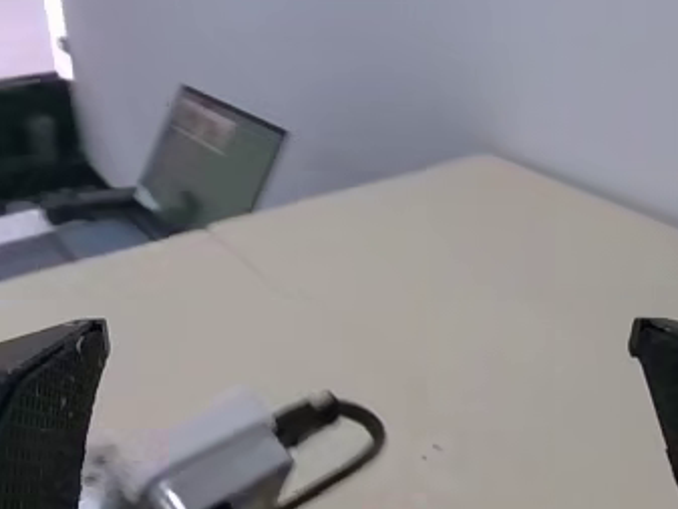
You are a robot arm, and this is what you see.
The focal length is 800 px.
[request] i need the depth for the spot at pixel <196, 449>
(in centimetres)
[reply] 23.5
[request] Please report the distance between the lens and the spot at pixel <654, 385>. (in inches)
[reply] 4.0
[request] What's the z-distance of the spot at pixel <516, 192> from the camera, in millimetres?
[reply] 843
